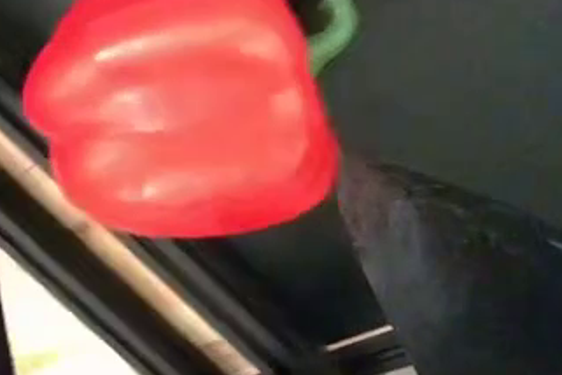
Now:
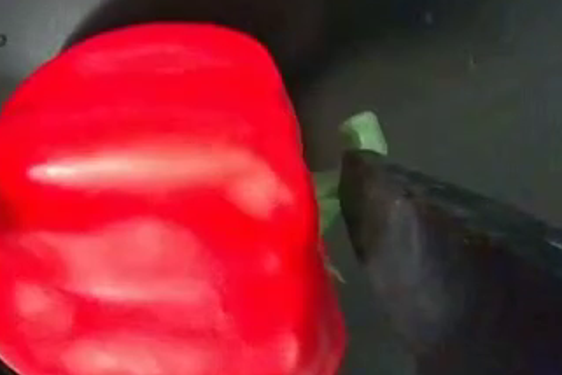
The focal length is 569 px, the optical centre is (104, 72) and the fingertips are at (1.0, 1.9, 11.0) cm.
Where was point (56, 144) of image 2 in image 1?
[98, 42]
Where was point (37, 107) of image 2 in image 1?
[83, 21]
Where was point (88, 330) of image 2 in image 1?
[140, 158]
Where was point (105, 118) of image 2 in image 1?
[132, 16]
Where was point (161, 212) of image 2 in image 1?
[182, 67]
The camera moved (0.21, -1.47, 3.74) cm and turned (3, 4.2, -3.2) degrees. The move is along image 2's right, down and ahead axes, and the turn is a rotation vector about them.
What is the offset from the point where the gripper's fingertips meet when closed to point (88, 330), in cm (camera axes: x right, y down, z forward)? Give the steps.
Match in image 1: (140, 158)
Lens distortion: small
With the camera's turn undone = (140, 158) rotated by (-3, -4.2, 3.2) degrees = (93, 189)
Disparity in y = 189 - 330 = -141 px
Pixels from centre = 189 - 72 = 117 px
Depth = (focal length * move down - pixels from centre * move ahead) / disparity = (569 * (-1.47) - 117 * 3.74) / (-141) = (-836.43 - 437.58) / (-141) = -1274.01 / (-141) = 9.0 cm
Right of the camera = (x - centre x) * depth / focal length = (88 - 104) * 9.0 / 569 = -0.3 cm
Down from the camera = (y - centre y) * depth / focal length = (330 - 72) * 9.0 / 569 = 4.1 cm
From the fingertips = (right, down, depth) - fingertips = (-0.3, 4.1, 9.0) - (1.0, 1.9, 11.0) = (-1.3, 2.2, -2.0) cm
Between the fingers? maybe
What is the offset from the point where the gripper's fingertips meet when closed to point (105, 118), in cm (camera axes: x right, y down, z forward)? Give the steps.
Match in image 1: (132, 16)
Lens distortion: small
With the camera's turn undone = (132, 16) rotated by (-3, -4.2, 3.2) degrees = (92, 46)
Disparity in y = 46 - 118 = -72 px
Pixels from centre = 46 - 72 = -26 px
Depth = (focal length * move down - pixels from centre * move ahead) / disparity = (569 * (-1.47) - (-26) * 3.74) / (-72) = (-836.43 - (-97.24)) / (-72) = -739.19 / (-72) = 10.3 cm
Right of the camera = (x - centre x) * depth / focal length = (105 - 104) * 10.3 / 569 = 0.0 cm
Down from the camera = (y - centre y) * depth / focal length = (118 - 72) * 10.3 / 569 = 0.8 cm
From the fingertips = (right, down, depth) - fingertips = (0.0, 0.8, 10.3) - (1.0, 1.9, 11.0) = (-1.0, -1.1, -0.7) cm
Between the fingers? maybe
